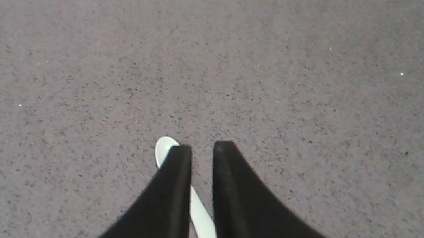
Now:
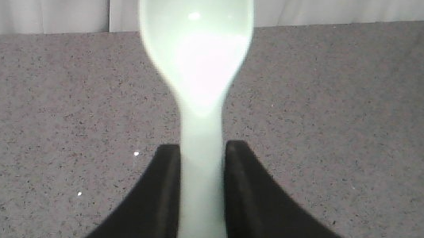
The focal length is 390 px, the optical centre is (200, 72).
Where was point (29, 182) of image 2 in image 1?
[87, 111]
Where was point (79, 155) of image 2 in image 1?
[134, 90]
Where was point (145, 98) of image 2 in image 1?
[197, 43]
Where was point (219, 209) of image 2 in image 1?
moved
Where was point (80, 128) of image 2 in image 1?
[134, 68]
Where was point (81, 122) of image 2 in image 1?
[135, 63]
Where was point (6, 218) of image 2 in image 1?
[66, 140]
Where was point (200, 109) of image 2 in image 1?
moved
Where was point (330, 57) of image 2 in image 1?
[392, 6]
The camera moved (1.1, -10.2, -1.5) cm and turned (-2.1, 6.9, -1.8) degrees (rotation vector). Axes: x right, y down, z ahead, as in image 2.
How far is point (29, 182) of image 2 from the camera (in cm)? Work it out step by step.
Match in image 1: (87, 111)
Lens distortion: small
Corrected for the turn = (87, 111) rotated by (2.1, -6.9, 1.8) degrees = (33, 94)
Parallax in y = 94 - 182 = -88 px
Pixels from centre = 94 - 72 = 22 px
Depth = (focal length · move down - pixels from centre · move ahead) / parallax = (390 · (-10.2) - 22 · (-1.5)) / (-88) = (-3978 - (-33)) / (-88) = -3945 / (-88) = 44.8 cm
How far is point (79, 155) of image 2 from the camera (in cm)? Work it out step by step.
Match in image 1: (134, 90)
Lens distortion: small
Corrected for the turn = (134, 90) rotated by (2.1, -6.9, 1.8) degrees = (84, 73)
Parallax in y = 73 - 155 = -82 px
Pixels from centre = 73 - 72 = 1 px
Depth = (focal length · move down - pixels from centre · move ahead) / parallax = (390 · (-10.2) - 1 · (-1.5)) / (-82) = (-3978 - (-1.5)) / (-82) = -3976.5 / (-82) = 48.5 cm
